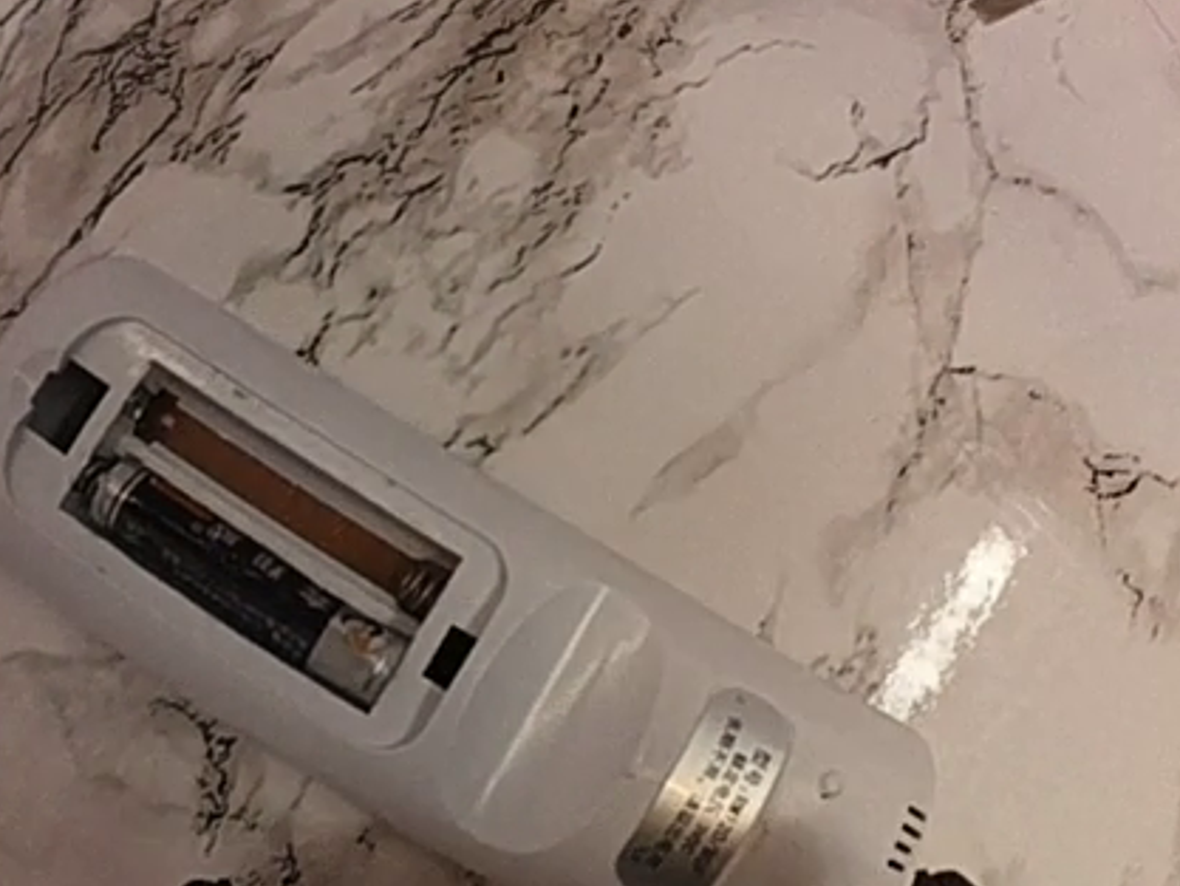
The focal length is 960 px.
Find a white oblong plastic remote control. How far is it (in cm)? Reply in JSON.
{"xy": [575, 692], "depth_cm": 10.9}
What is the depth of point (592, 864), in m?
0.105
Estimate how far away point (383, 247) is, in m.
0.138
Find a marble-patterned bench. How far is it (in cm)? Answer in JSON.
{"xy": [773, 83], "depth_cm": 15.4}
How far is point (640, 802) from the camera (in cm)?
10.6
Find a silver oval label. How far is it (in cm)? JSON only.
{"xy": [714, 796], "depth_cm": 10.7}
